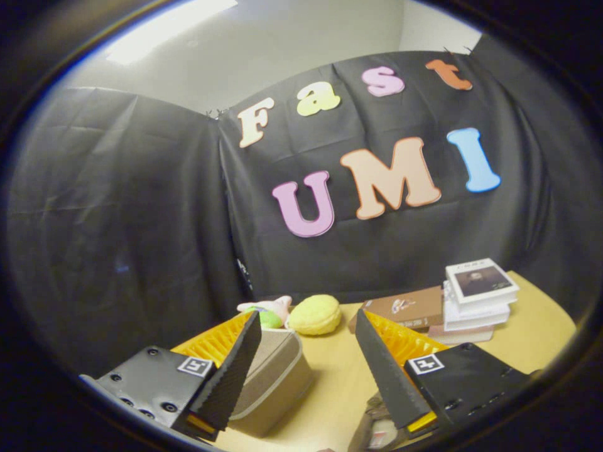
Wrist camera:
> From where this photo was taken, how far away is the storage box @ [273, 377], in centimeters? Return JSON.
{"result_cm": 23.5}
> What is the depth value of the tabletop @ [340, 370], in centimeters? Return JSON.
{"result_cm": 34.4}
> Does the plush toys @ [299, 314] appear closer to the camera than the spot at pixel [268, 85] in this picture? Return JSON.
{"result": true}
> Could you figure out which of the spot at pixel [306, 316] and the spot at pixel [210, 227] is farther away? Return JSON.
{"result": "spot at pixel [210, 227]"}
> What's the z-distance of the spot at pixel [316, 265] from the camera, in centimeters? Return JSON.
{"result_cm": 95.3}
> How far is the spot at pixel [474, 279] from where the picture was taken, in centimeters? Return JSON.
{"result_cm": 38.3}
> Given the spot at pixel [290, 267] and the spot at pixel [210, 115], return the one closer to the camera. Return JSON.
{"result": "spot at pixel [290, 267]"}
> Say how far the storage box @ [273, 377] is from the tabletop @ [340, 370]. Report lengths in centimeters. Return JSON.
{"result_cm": 19.8}
